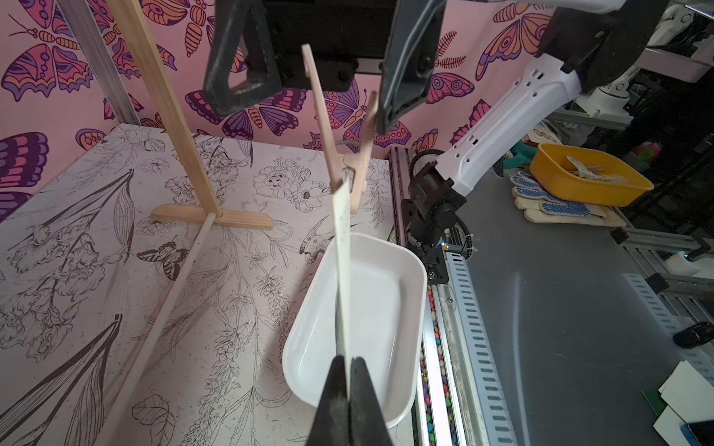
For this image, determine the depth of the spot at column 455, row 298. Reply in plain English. The distance between the lens and the spot at column 455, row 298 is 467 millimetres.
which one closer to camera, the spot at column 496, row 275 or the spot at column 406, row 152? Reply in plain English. Comparing the spot at column 496, row 275 and the spot at column 406, row 152, the smaller distance from the camera belongs to the spot at column 496, row 275.
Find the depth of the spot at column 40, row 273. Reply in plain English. The distance from the camera to the spot at column 40, row 273 is 398 millimetres.
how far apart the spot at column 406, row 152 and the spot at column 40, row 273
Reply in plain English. From the spot at column 406, row 152 to the spot at column 40, row 273 it is 755 millimetres.
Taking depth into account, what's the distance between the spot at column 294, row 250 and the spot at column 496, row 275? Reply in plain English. The real-world distance between the spot at column 294, row 250 and the spot at column 496, row 275 is approximately 386 millimetres.
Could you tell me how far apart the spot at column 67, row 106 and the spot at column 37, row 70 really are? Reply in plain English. The actual distance between the spot at column 67, row 106 and the spot at column 37, row 70 is close to 73 millimetres.
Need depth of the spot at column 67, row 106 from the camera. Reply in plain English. In this image, the depth of the spot at column 67, row 106 is roughly 549 millimetres.
